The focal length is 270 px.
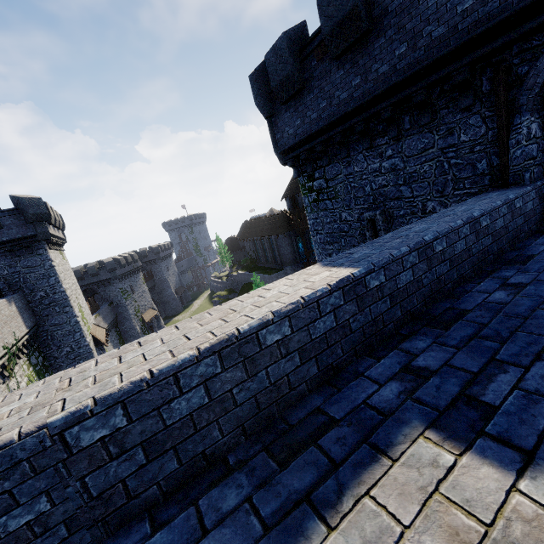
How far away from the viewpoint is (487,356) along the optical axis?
2.73 meters

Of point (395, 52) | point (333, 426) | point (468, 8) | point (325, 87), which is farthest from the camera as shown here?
point (325, 87)

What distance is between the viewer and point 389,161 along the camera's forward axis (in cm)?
886

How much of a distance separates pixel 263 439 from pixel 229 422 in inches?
13.9

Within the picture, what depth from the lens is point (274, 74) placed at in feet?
34.1

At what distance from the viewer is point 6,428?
1797 mm

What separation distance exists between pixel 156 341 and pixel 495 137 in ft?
27.8

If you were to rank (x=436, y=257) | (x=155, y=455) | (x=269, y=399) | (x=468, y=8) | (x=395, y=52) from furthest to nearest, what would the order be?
(x=395, y=52), (x=468, y=8), (x=436, y=257), (x=269, y=399), (x=155, y=455)

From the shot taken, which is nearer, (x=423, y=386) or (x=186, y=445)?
(x=186, y=445)

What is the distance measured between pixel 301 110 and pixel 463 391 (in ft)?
36.2

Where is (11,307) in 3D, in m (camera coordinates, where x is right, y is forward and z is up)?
(-16.99, 17.73, -2.30)

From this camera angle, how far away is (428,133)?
25.1 feet

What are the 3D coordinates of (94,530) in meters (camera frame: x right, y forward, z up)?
(-1.25, 1.92, -1.82)

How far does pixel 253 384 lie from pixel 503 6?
331 inches

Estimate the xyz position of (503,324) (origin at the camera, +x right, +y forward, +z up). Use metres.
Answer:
(2.68, 3.15, -0.61)

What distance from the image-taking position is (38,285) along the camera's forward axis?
2138cm

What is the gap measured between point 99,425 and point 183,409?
22.6 inches

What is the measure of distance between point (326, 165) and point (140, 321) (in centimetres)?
4897

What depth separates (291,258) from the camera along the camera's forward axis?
157 feet

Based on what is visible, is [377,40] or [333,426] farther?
[377,40]

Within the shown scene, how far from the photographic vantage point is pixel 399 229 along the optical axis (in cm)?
492

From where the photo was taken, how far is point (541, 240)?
544cm
